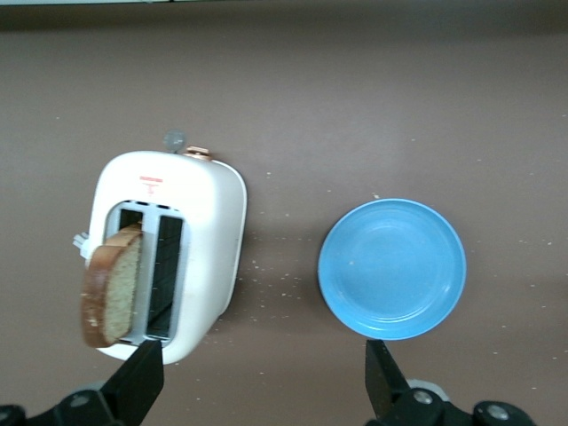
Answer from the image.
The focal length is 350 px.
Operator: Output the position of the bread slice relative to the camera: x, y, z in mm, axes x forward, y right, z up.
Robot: (293, -152, -59)
